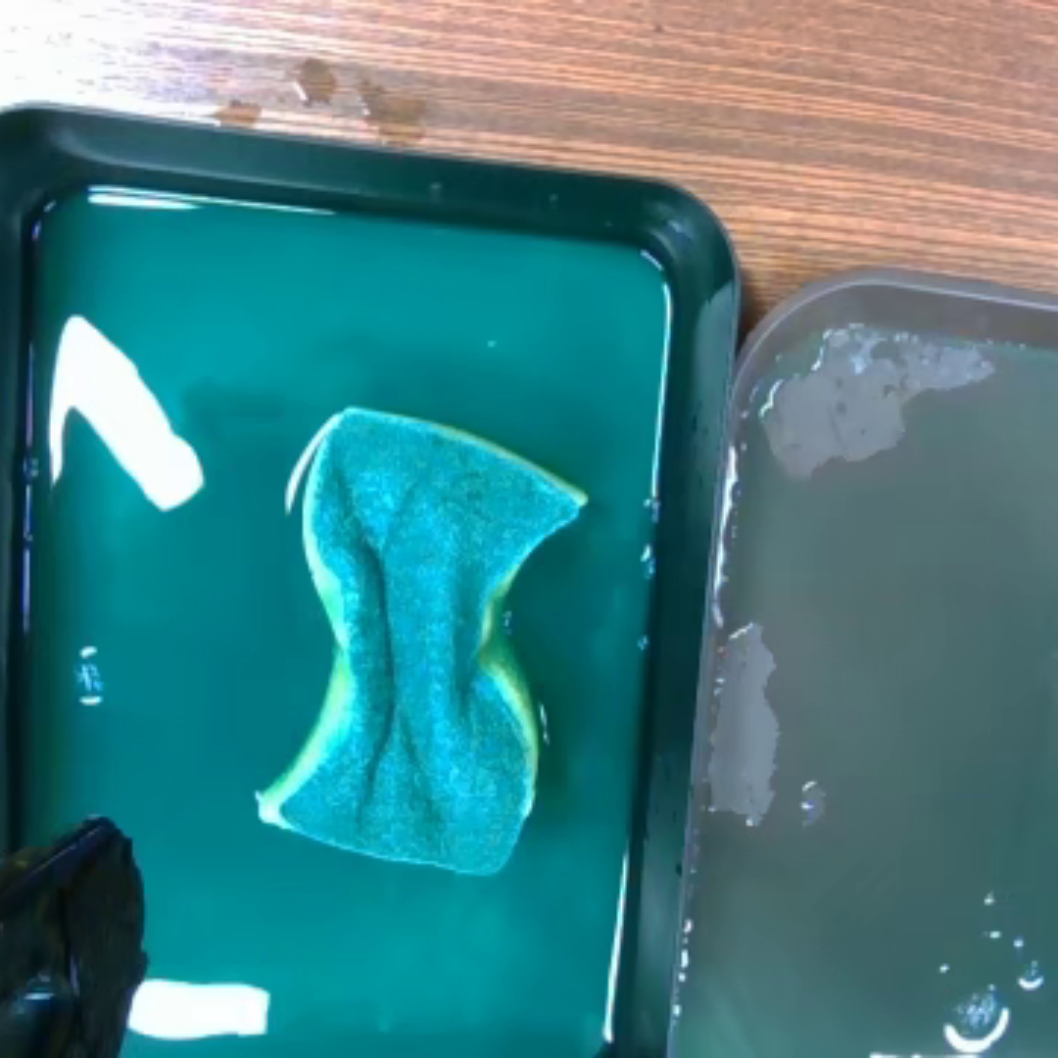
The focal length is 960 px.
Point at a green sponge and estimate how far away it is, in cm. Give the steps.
Position in the image: (415, 692)
Opposite edges: (375, 856), (448, 427)
Span in the image = √((448 - 375)² + (856 - 427)²) = 435 px
True span ≈ 11.3 cm
Distance from the camera = focal length · true span / span in the image = 960 · 11.3 / 435 = 24.9 cm
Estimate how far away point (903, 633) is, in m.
0.297
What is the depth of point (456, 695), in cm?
24.7
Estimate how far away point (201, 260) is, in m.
0.252
